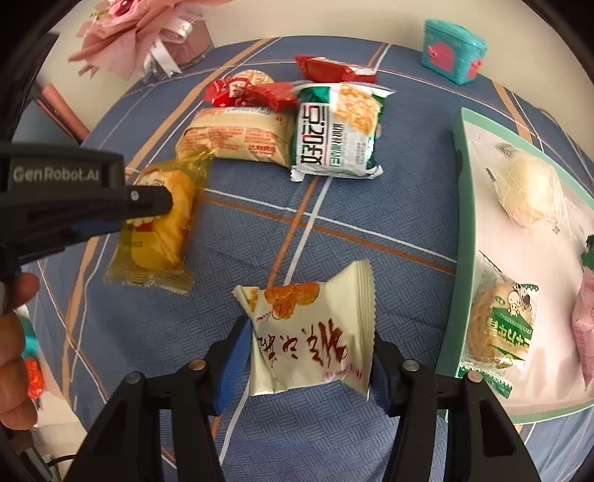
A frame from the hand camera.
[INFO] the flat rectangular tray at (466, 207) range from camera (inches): 4.6
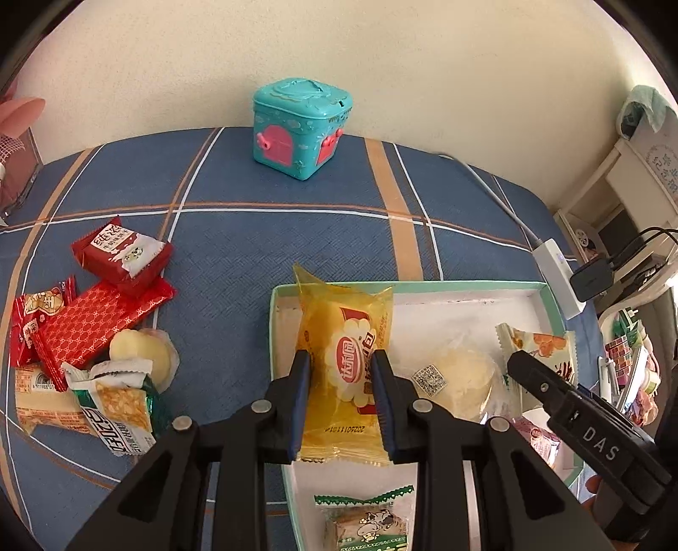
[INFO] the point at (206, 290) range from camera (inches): 6.7
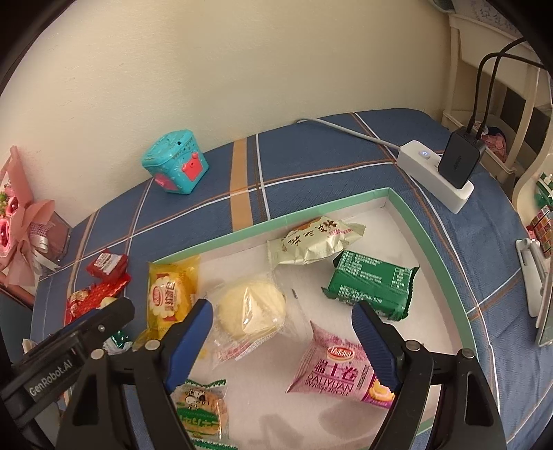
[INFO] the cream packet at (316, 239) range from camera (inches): 7.1
